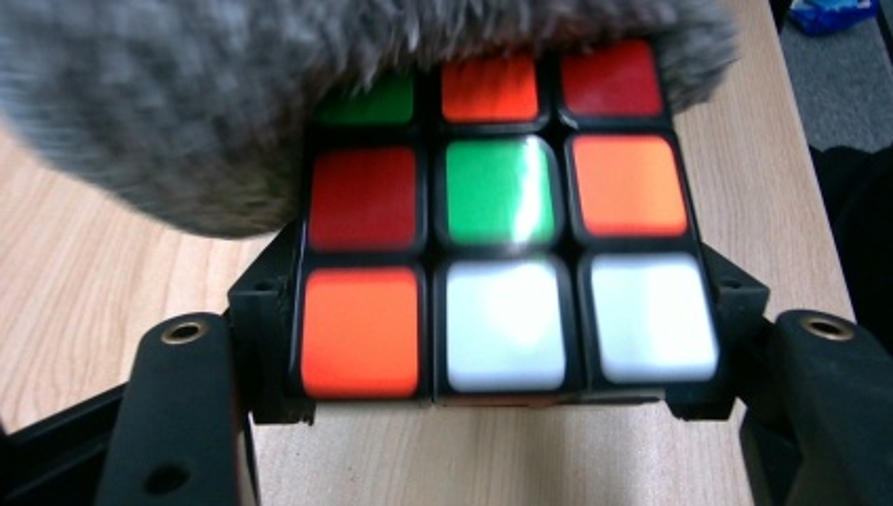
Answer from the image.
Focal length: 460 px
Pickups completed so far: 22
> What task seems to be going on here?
A gripper is holding a colourful puzzle cube over a table.
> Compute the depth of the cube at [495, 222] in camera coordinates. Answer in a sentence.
The distance between the lens and the cube at [495, 222] is 3 inches.
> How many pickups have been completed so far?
22 pickups have been completed so far.
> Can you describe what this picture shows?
A black gripper holds a scrambled puzzle with coloured squares above a light wooden surface, with a fuzzy grey object behind it.
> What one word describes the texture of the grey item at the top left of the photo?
Fuzzy
